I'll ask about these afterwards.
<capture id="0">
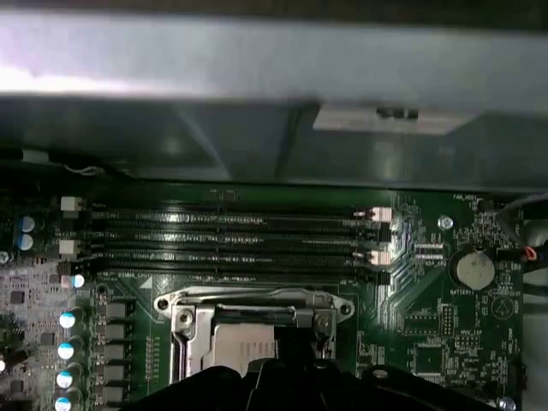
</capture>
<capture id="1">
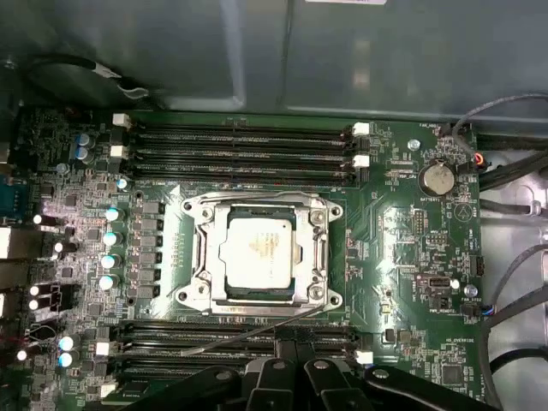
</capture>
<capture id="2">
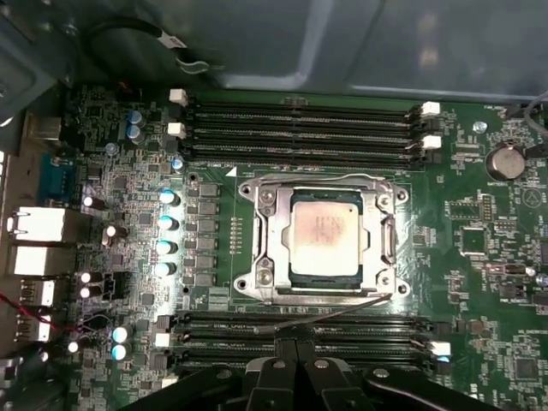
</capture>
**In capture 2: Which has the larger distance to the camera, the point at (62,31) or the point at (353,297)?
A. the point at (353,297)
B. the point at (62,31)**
A.

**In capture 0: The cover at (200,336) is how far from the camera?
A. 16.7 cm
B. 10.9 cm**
A.

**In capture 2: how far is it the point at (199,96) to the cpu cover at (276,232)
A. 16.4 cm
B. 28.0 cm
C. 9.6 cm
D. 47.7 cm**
C.

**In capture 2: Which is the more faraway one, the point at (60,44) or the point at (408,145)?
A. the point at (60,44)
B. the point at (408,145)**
B.

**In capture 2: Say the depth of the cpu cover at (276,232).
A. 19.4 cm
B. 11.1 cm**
A.

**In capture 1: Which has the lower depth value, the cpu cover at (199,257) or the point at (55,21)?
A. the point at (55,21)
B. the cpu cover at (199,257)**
A.

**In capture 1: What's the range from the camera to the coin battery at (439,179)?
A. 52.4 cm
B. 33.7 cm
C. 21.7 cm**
C.

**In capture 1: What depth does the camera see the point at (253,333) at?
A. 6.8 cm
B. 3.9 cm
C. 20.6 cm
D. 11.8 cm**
C.

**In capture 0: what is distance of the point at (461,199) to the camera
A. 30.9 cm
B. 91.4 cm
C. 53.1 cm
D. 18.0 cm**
D.

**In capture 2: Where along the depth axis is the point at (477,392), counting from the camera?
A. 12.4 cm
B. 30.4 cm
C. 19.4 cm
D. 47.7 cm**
C.

